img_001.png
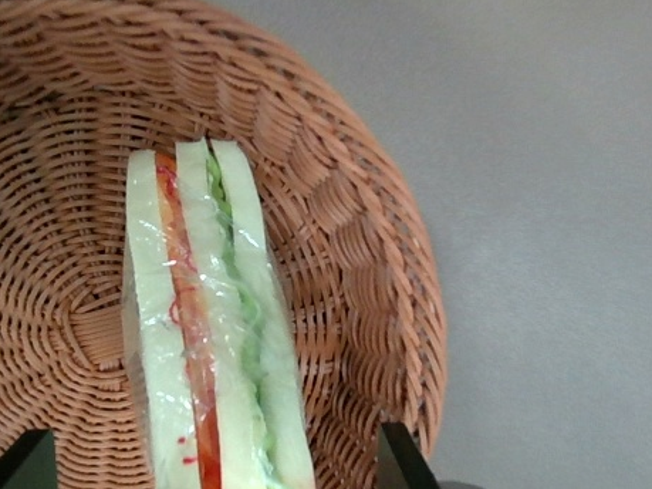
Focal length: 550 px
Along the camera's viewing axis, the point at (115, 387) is 26 cm out.
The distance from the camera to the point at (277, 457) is 15 cm.
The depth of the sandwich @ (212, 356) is 16 cm.
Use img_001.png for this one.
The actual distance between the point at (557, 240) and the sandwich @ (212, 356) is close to 18 cm.
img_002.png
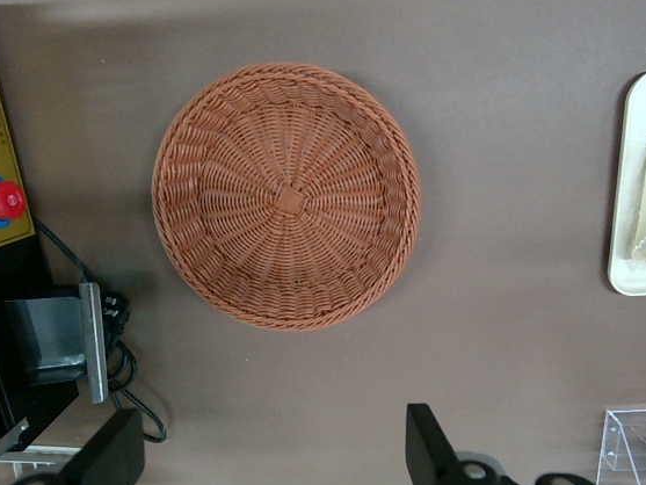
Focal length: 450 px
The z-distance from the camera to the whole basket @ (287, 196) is 53 cm.
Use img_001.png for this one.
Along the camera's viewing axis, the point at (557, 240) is 27 cm out.
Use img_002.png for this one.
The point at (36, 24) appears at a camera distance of 52 cm.
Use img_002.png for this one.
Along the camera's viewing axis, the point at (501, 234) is 54 cm out.
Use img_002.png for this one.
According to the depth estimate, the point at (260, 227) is 54 cm from the camera.
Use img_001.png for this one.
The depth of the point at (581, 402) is 28 cm.
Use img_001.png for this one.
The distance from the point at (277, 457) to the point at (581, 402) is 20 cm.
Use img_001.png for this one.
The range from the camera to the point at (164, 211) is 20 cm.
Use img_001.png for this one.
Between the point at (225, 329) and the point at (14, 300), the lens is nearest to the point at (225, 329).
